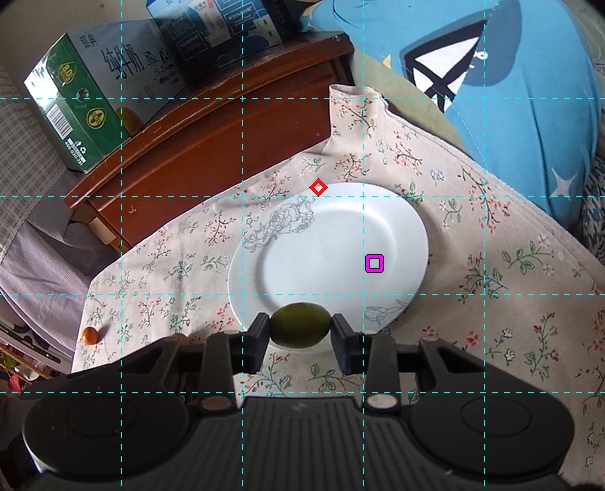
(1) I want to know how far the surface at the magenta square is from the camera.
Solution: ~25.5 cm
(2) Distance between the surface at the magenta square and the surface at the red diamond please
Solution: ~13.3 cm
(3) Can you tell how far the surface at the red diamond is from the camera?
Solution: ~34.0 cm
